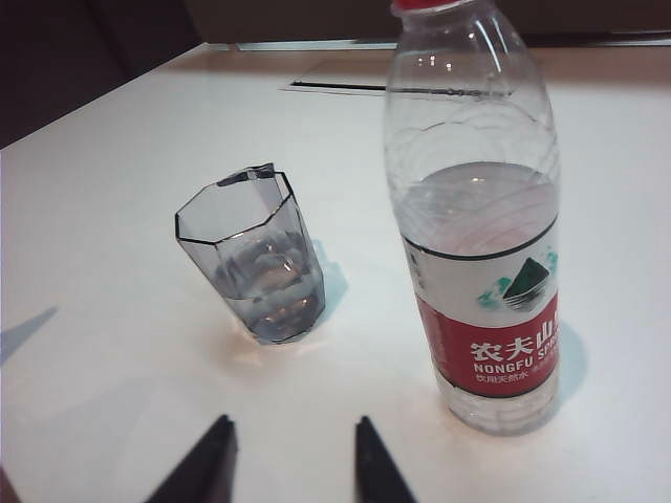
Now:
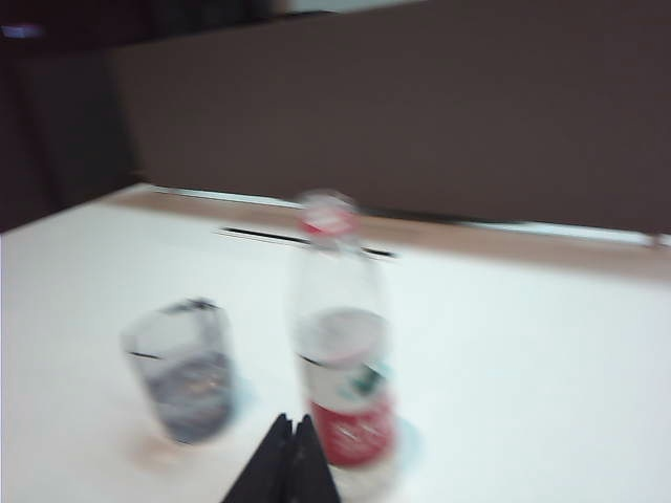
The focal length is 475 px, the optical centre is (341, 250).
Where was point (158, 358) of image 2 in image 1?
[214, 244]
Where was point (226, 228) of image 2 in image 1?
[296, 83]
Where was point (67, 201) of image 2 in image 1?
[138, 77]
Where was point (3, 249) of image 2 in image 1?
[69, 128]
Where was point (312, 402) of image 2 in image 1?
[436, 310]
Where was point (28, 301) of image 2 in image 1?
[95, 181]
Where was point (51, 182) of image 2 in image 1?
[119, 58]
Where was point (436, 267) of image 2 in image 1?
[575, 106]
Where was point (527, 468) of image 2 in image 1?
out of view
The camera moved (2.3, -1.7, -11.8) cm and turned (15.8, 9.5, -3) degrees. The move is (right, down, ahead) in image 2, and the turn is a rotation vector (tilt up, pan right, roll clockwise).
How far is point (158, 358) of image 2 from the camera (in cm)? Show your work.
In image 1: (214, 244)
Lens distortion: small
Corrected for the turn = (214, 244) rotated by (-15.8, -9.5, 3) degrees = (115, 372)
Shift in x = 115 - 158 = -43 px
Pixels from centre = 115 - 341 = -226 px
Depth = (focal length · move right - pixels from centre · move ahead) / shift = (475 · 2.3 - (-226) · (-11.8)) / (-43) = (1092.5 - 2666.8) / (-43) = -1574.3 / (-43) = 36.6 cm
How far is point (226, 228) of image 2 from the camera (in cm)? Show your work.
In image 1: (296, 83)
Lens distortion: small
Corrected for the turn = (296, 83) rotated by (-15.8, -9.5, 3) degrees = (224, 214)
Shift in y = 214 - 228 = -14 px
Pixels from centre = 214 - 250 = -36 px
Depth = (focal length · move down - pixels from centre · move ahead) / shift = (475 · (-1.7) - (-36) · (-11.8)) / (-14) = (-807.5 - 424.8) / (-14) = -1232.3 / (-14) = 88.0 cm
